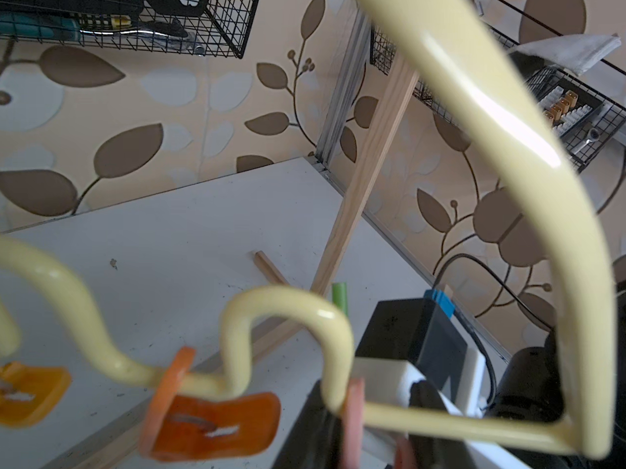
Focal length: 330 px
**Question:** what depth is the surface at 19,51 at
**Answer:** 0.429 meters

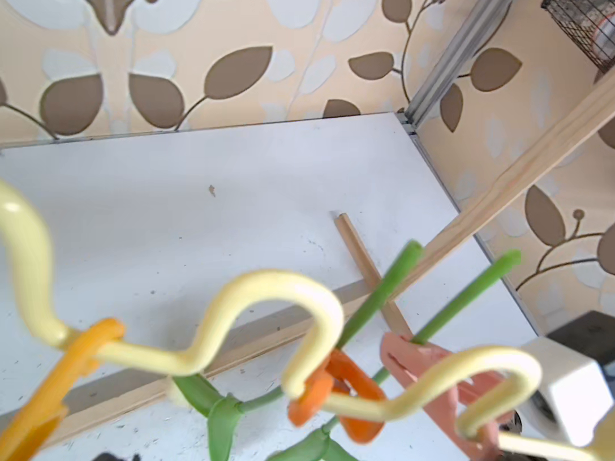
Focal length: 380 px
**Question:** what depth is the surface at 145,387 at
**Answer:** 0.392 meters

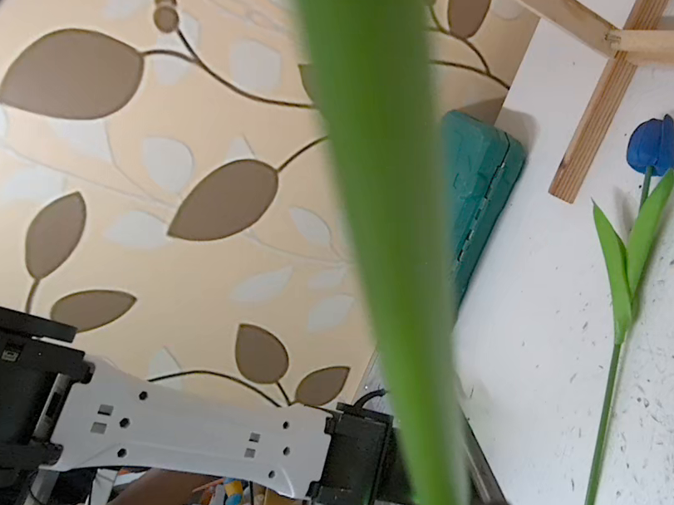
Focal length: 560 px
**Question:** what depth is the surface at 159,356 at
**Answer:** 0.852 meters

